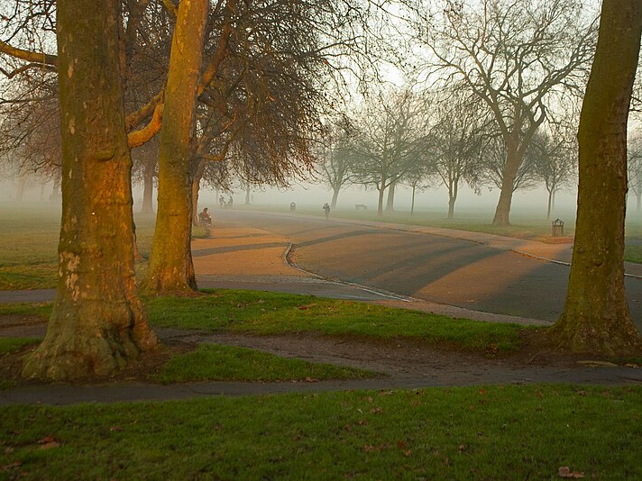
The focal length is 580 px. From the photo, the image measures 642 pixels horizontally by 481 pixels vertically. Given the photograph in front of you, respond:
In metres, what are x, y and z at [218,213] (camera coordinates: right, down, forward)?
(-12.34, -3.31, 69.74)

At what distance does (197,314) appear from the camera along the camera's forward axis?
10.1m

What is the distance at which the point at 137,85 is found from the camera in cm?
1688

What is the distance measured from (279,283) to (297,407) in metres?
10.1

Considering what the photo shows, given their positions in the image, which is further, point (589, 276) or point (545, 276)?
point (545, 276)

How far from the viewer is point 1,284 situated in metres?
13.5

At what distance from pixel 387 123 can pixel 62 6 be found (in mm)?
51176

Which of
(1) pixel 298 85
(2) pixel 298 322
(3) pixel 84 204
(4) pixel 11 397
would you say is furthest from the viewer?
(1) pixel 298 85

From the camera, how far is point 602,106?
8.32m

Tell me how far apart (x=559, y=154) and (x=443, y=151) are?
1017cm

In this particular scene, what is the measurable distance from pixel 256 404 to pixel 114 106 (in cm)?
400

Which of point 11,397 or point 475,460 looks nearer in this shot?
point 475,460

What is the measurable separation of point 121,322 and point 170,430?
106 inches

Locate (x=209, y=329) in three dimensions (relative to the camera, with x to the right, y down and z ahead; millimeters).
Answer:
(-1785, 1423, 9267)

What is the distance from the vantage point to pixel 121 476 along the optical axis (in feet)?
12.4

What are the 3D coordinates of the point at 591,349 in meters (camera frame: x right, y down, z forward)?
(3.78, 1.53, 8.16)

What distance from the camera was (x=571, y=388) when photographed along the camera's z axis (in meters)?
6.39

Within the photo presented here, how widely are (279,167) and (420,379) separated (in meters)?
10.9

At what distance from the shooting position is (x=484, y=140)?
40137 millimetres

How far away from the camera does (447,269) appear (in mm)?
18760

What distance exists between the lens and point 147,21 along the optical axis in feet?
51.2

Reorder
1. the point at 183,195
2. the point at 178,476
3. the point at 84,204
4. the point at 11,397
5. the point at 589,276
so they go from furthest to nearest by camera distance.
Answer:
the point at 183,195
the point at 589,276
the point at 84,204
the point at 11,397
the point at 178,476

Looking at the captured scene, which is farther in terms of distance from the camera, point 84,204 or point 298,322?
point 298,322
